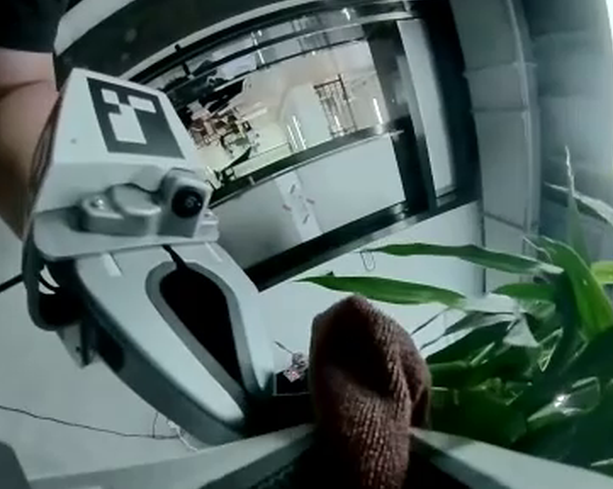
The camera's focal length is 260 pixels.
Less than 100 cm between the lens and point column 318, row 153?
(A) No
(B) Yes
A
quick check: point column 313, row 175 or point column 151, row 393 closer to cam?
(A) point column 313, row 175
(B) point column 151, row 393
B
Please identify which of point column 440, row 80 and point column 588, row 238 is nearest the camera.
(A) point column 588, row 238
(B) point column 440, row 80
A
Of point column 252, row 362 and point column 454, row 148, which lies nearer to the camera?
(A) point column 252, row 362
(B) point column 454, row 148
A
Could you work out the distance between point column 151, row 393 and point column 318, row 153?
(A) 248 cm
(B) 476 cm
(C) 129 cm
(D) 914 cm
A
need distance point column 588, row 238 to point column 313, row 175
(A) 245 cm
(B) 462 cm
A
